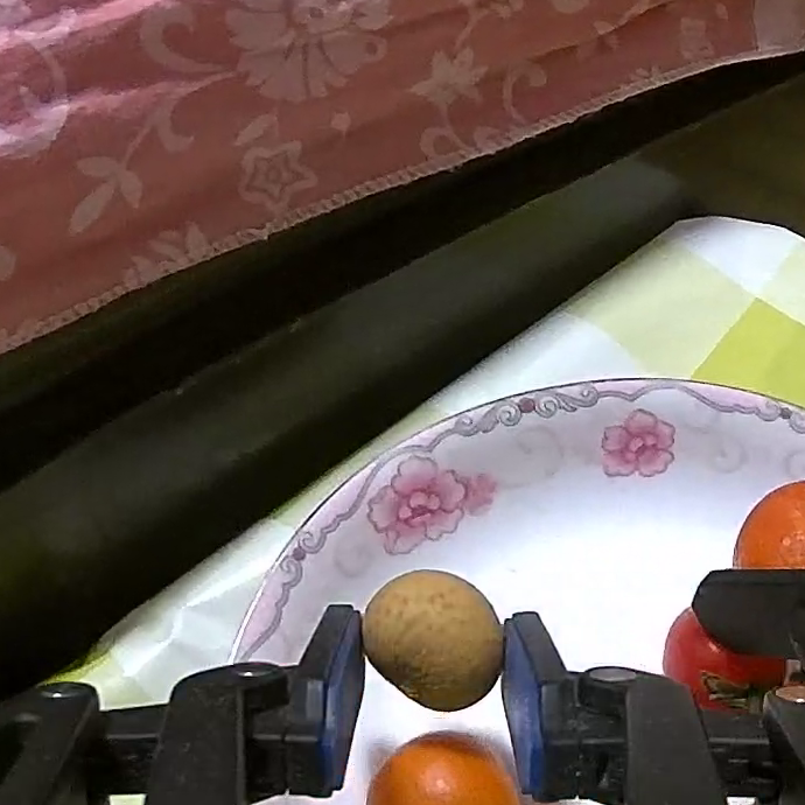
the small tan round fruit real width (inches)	1.0
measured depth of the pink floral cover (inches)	6.3
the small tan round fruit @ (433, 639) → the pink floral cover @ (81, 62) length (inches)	5.4
